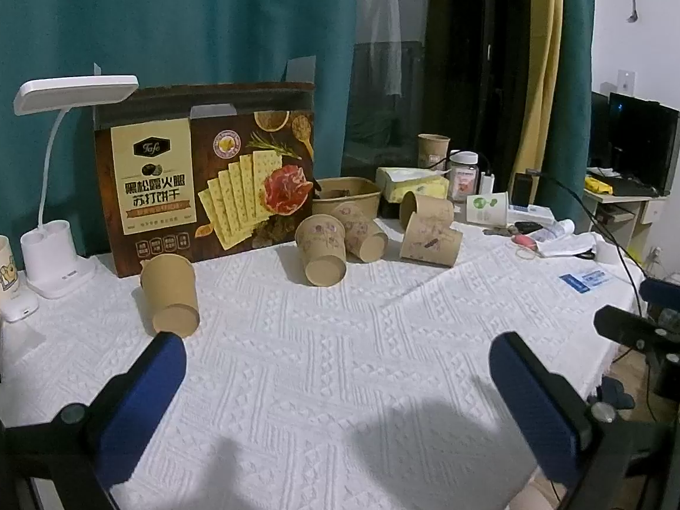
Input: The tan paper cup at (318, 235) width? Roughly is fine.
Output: around 6 centimetres
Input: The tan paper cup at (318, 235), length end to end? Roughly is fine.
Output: around 10 centimetres
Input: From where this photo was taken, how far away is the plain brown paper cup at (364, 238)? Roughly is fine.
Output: around 53 centimetres
